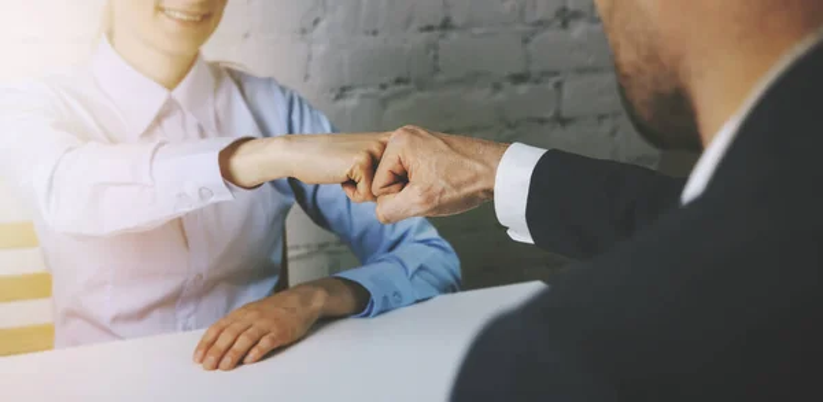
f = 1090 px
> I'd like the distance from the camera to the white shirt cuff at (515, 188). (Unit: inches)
50 in
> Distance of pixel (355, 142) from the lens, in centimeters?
131 cm
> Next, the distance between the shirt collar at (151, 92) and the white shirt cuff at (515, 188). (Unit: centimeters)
44 cm
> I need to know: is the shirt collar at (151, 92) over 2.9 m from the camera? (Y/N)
N
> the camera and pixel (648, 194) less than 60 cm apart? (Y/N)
N
